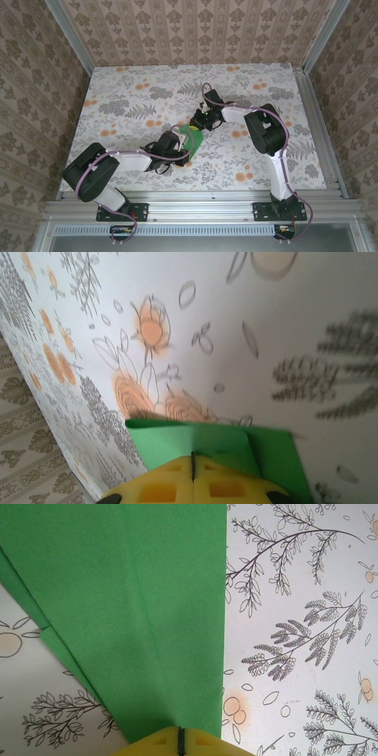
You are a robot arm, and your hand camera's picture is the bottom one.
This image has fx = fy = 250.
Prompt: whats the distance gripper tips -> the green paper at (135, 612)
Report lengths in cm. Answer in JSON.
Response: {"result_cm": 5.1}

